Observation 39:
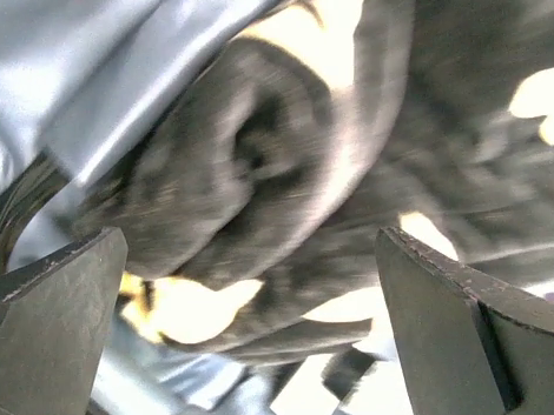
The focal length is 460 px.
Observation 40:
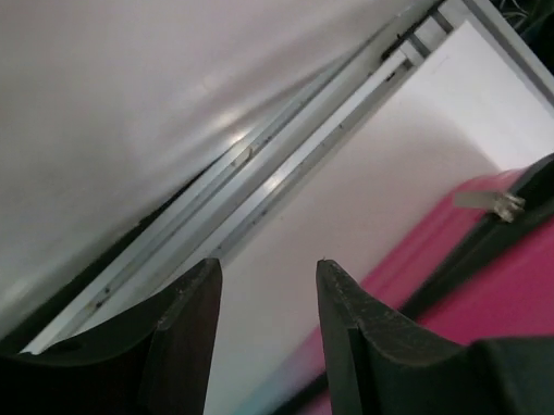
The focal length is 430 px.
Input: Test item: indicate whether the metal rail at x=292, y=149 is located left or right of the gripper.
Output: Right
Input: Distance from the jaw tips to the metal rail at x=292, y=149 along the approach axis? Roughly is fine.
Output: 159 millimeters
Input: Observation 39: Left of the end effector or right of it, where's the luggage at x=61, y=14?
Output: Left
